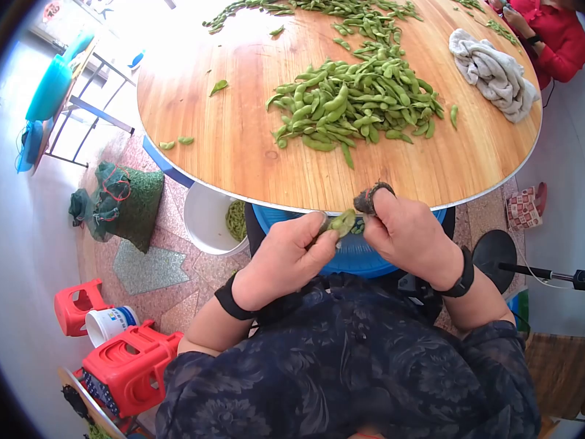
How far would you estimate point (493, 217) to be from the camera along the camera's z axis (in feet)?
2.799

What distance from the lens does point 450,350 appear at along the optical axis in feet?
0.528

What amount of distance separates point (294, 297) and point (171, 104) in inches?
16.95

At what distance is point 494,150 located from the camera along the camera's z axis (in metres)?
0.248

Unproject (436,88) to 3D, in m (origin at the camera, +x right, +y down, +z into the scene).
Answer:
(0.240, -0.226, 0.275)

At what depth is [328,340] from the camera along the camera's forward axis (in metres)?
0.203

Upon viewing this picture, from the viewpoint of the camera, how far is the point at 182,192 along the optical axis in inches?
48.16

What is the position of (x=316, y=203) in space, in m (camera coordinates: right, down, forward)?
(0.033, -0.021, 0.300)

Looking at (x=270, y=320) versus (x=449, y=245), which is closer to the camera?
(x=449, y=245)

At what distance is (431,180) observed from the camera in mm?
271

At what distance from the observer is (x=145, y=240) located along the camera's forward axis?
1.189 meters

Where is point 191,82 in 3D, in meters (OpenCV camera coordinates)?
(-0.213, -0.279, 0.365)

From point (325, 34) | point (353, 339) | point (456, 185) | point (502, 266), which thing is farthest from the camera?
point (502, 266)

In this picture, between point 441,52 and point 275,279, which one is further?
point 441,52

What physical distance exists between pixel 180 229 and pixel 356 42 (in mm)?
1235

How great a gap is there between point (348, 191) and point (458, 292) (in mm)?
196

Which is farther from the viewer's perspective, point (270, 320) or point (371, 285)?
point (371, 285)

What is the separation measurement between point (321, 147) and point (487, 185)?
27.4 centimetres

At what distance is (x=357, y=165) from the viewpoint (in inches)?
11.48

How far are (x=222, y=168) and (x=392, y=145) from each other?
0.837 ft

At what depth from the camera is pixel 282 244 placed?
219 millimetres

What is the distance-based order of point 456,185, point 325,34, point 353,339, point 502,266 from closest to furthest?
1. point 353,339
2. point 456,185
3. point 325,34
4. point 502,266

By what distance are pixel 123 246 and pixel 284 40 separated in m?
1.665
